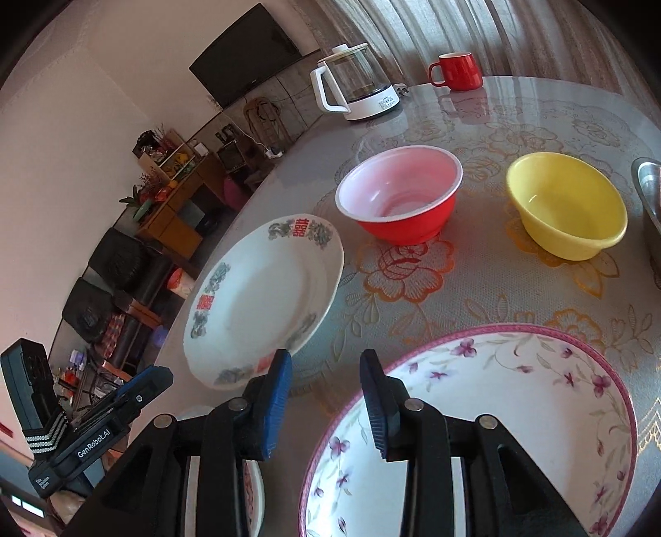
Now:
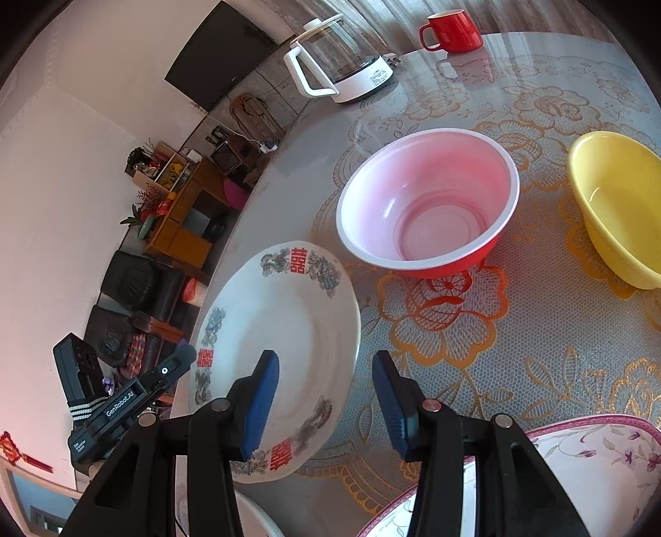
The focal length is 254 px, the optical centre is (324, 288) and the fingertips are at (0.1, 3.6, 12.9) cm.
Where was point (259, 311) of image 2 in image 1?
[260, 267]
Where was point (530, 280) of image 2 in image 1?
[472, 250]
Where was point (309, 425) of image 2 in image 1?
[295, 334]
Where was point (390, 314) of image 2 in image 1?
[365, 269]
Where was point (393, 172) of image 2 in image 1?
[381, 172]
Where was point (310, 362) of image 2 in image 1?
[300, 296]
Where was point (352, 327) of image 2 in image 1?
[337, 268]
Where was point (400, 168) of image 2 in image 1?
[387, 170]
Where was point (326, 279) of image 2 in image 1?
[321, 237]
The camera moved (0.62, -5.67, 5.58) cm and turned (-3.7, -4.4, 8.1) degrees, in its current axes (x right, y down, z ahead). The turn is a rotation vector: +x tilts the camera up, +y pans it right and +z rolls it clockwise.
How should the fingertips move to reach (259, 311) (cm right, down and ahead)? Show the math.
Same point in image 1: (260, 267)
Lens distortion: small
Corrected for the turn = (260, 267) rotated by (3.7, 4.4, -8.1) degrees = (277, 259)
Shift in y = 259 - 311 = -52 px
Pixels from centre = 259 - 288 = -29 px
Depth = (focal length * move down - pixels from centre * move ahead) / shift = (254 * (-5.67) - (-29) * 5.58) / (-52) = (-1440.18 - (-161.82)) / (-52) = -1278.36 / (-52) = 24.6 cm
Right of the camera: about -6.5 cm
Down from the camera: about 2.3 cm
From the fingertips = (right, down, depth) - fingertips = (-6.5, 2.3, 24.6) - (0.1, 3.6, 12.9) = (-6.6, -1.3, 11.7) cm
Would the fingertips close on that exact spot? no
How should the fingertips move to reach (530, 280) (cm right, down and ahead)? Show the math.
Same point in image 1: (472, 250)
Lens distortion: too large to triangulate
Depth: about 11.6 cm
Right of the camera: about 12.4 cm
Down from the camera: about -0.5 cm
From the fingertips = (right, down, depth) - fingertips = (12.4, -0.5, 11.6) - (0.1, 3.6, 12.9) = (12.3, -4.1, -1.3) cm
Would the fingertips close on that exact spot? no
